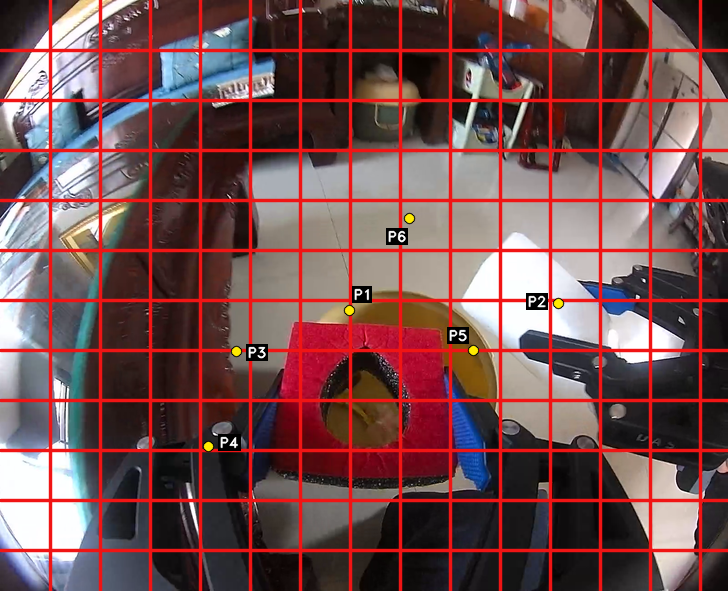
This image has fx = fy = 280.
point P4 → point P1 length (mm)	347
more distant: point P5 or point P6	point P6
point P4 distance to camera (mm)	62
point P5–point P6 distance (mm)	632
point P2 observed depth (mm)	116
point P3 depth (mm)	627
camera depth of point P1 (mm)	407
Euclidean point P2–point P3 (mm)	666
